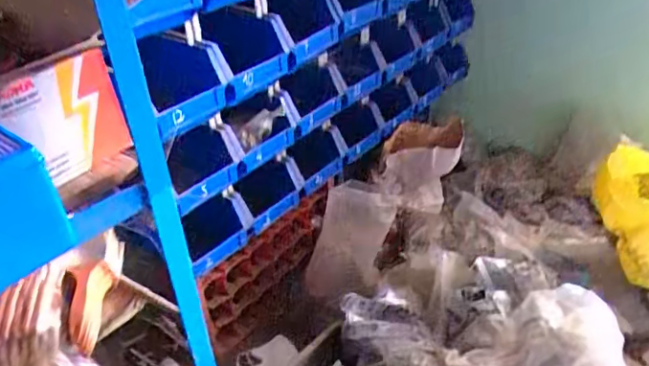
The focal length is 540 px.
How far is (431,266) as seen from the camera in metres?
1.04

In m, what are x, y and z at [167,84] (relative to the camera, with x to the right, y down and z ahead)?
(-0.268, -0.167, 0.904)

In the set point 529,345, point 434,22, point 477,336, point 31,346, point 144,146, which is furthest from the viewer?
point 434,22

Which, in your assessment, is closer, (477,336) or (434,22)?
(477,336)

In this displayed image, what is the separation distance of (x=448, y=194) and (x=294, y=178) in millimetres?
567

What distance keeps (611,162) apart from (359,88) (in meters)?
0.52

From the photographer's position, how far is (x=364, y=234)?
1.14 metres

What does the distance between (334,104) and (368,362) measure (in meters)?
0.51

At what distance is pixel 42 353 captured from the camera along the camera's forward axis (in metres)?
0.59

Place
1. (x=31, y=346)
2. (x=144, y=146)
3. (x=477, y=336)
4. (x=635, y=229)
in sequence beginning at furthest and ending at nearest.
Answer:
1. (x=635, y=229)
2. (x=477, y=336)
3. (x=31, y=346)
4. (x=144, y=146)

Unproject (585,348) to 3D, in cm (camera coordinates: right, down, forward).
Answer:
(38.2, 24.3, 80.1)

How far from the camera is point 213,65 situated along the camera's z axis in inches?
33.25

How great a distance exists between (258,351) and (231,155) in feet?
1.62

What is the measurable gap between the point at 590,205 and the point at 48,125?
127.7cm

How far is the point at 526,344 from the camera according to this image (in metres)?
0.86

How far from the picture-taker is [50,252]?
1.375ft

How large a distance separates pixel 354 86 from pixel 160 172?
73.3cm

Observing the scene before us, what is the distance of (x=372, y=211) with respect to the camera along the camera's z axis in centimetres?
111.7

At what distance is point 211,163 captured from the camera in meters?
0.96

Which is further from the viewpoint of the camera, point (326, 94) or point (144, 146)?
point (326, 94)

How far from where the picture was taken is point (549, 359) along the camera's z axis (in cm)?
82.3

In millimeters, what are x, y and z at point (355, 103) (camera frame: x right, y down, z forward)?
(69, -178, 1219)
